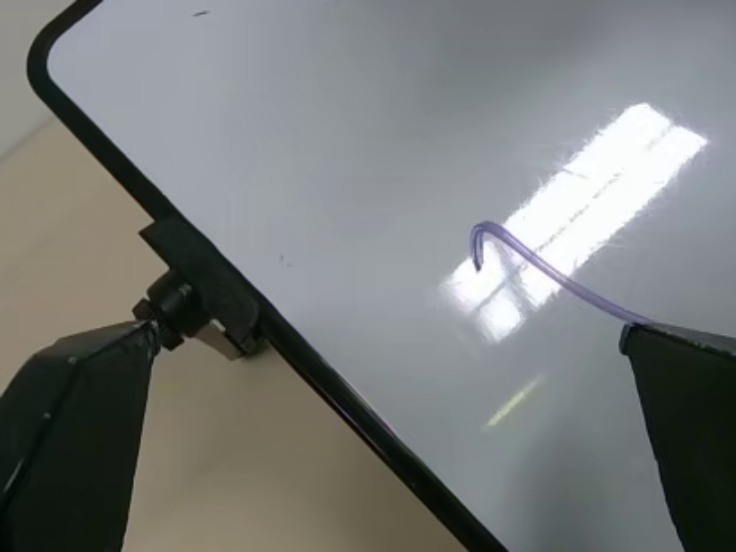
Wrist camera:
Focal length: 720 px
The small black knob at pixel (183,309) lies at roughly 14.5 centimetres from the camera.
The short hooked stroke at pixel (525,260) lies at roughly 14.7 centimetres from the camera.
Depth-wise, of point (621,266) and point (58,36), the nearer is point (621,266).
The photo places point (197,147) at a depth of 15.9 centimetres.
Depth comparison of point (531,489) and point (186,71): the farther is point (186,71).
